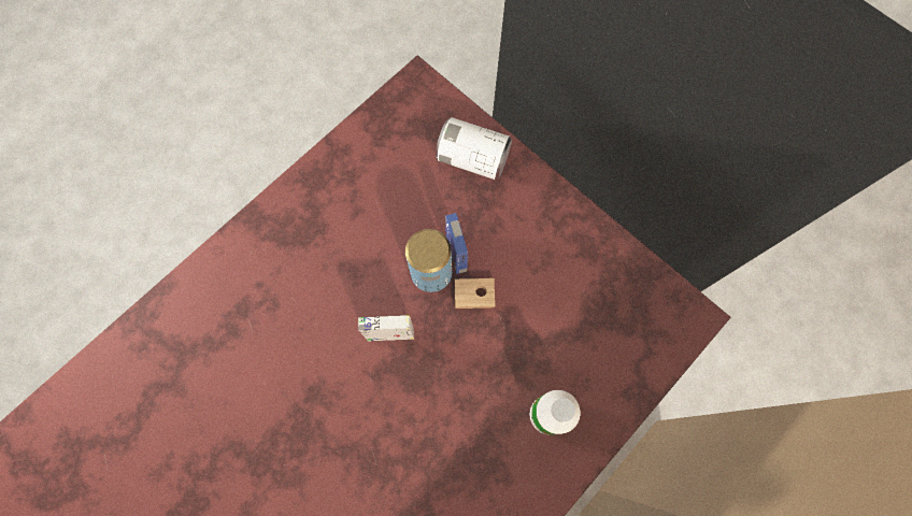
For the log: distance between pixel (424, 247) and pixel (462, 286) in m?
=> 0.125 m
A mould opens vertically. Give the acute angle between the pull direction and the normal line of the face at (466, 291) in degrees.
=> 0°
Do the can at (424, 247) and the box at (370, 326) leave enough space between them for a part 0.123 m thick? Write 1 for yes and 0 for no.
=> 0
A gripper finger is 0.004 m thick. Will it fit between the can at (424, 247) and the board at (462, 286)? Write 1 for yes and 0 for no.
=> 1
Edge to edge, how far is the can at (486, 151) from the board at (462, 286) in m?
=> 0.164 m
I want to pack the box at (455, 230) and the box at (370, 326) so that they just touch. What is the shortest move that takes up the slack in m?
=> 0.110 m
